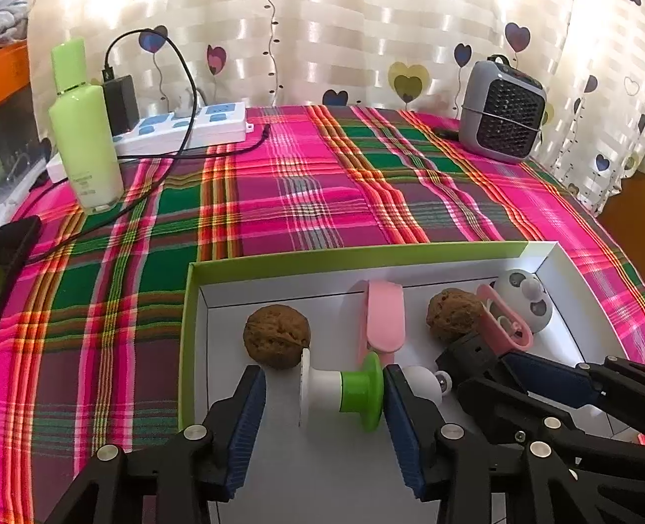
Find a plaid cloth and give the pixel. [322, 196]
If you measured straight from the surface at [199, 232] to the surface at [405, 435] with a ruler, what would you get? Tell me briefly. Estimated: 17.9cm.
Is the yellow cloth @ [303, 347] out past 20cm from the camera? This image doesn't seem to have a yellow cloth in it.
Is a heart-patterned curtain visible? yep
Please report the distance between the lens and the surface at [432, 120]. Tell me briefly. It's 42.7cm away.
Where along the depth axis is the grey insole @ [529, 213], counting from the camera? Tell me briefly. This photo doesn't show any grey insole.
